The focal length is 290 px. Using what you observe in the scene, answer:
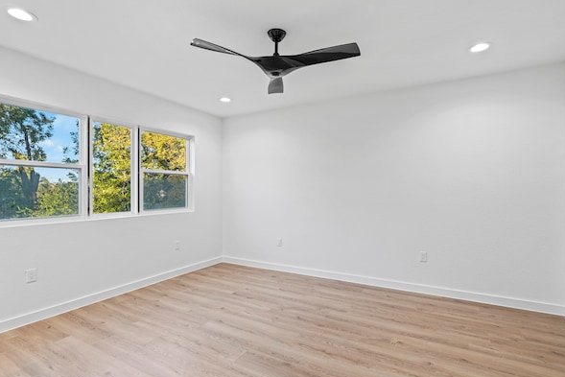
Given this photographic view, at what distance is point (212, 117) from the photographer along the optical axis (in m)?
4.93

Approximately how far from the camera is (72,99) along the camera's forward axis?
121 inches

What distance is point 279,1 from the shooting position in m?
1.95

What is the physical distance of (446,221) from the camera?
343 cm

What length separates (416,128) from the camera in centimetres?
361

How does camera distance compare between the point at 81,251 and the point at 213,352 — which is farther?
the point at 81,251

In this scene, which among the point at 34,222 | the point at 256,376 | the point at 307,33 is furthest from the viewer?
the point at 34,222

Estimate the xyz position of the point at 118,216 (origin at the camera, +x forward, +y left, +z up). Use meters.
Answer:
(3.63, 2.03, -0.34)

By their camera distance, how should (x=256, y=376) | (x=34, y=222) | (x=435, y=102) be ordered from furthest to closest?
(x=435, y=102) → (x=34, y=222) → (x=256, y=376)

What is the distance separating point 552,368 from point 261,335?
83.8 inches

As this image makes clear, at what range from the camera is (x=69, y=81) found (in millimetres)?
3051

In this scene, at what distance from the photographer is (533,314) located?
294 cm

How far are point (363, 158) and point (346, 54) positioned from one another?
2017 mm

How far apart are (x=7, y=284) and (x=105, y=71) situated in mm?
2230

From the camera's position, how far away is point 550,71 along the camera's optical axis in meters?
2.95

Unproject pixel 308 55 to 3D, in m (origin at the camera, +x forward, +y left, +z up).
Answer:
(2.15, -0.19, 0.98)

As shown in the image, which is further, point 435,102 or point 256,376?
point 435,102

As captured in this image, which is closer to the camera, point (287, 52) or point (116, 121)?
point (287, 52)

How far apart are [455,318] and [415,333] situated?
58 cm

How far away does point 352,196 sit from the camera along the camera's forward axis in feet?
13.1

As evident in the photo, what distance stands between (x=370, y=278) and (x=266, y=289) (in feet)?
4.54

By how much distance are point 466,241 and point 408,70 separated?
202cm

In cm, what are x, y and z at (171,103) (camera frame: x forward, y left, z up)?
(420, 159, 122)
